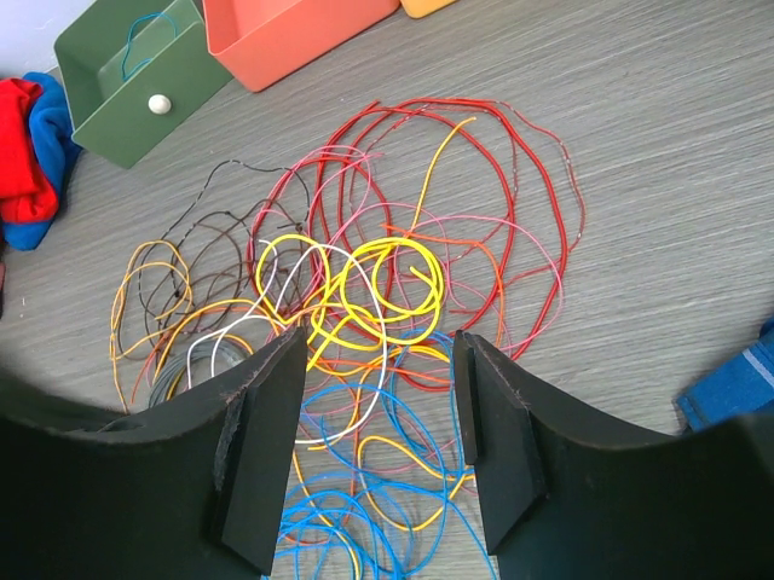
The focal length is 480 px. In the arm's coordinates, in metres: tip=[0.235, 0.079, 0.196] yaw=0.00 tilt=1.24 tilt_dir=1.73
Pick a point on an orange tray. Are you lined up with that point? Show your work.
Orange tray: at (261, 39)
Going straight down, the gripper lands at: (500, 402)
Error right in the picture ~ -0.183 m
Error up in the picture ~ 0.325 m
Picture right, in the arm's axes = (cos(yaw), sin(yaw)) = (cos(0.00), sin(0.00)) = (1.000, 0.000)
Picture up, in the arm's axes = (-sin(yaw), cos(yaw)) = (0.000, 1.000)
Move = error right * picture right + error up * picture up = -0.183 * (1.000, 0.000) + 0.325 * (0.000, 1.000) = (-0.183, 0.325) m
Target = tip + move = (0.235, 0.079) + (-0.183, 0.325) = (0.052, 0.404) m
Distance to move = sqrt((-0.183)**2 + 0.325**2) = 0.373 m
Lined up (within 0.02 m)? 0.373 >= 0.02, so no
